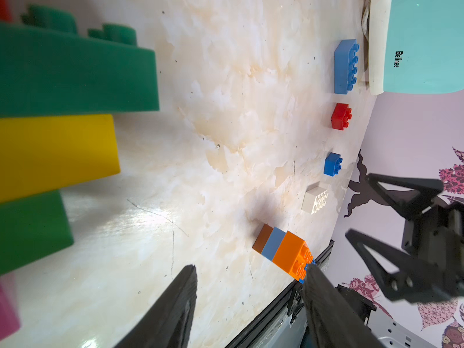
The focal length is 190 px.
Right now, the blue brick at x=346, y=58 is 28.5 cm from the gripper tips.
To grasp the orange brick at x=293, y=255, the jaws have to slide right.
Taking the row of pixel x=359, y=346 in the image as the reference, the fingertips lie above it.
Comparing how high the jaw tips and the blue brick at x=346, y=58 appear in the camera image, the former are lower.
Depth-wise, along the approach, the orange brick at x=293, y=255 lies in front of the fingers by 6.0 cm.
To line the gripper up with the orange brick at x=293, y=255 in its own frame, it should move 4.1 cm right and 5.8 cm down.
